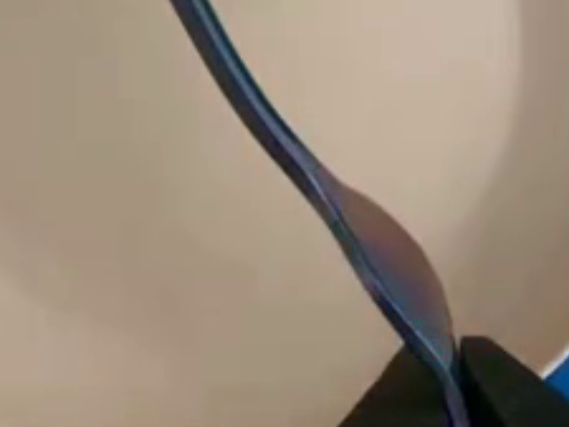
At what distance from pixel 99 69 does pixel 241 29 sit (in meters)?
0.038

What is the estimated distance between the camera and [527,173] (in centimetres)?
23.1

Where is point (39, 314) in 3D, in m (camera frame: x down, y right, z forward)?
(0.022, -0.053, 0.187)

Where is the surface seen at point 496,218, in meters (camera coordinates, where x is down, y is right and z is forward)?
(0.001, 0.061, 0.230)

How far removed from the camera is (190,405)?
19.0 centimetres

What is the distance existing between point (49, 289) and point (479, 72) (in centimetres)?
13.1

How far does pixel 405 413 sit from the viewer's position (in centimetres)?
7.9

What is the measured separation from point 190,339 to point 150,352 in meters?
0.011

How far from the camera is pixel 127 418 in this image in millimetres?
179

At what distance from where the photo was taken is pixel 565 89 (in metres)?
0.234

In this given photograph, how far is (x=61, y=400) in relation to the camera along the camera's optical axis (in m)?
0.175

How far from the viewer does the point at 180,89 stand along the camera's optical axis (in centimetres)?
21.4

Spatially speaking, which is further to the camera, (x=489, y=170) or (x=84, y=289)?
(x=489, y=170)

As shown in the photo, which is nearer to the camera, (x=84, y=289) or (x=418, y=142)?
(x=84, y=289)

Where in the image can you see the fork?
(238, 89)

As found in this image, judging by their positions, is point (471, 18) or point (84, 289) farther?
point (471, 18)

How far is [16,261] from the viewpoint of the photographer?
7.54 inches

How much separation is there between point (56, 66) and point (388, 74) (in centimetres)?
8.7
